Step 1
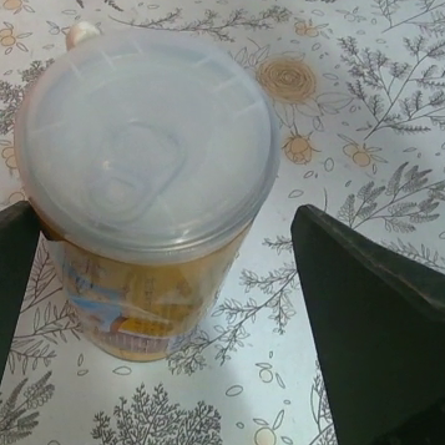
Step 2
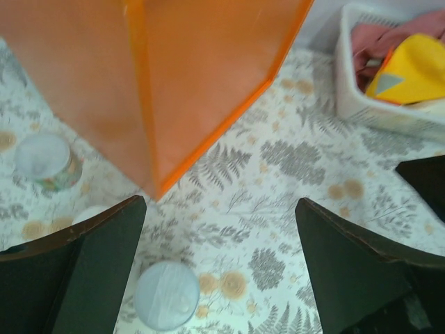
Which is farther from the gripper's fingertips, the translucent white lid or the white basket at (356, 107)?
white basket
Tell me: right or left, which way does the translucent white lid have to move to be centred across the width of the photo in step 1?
right
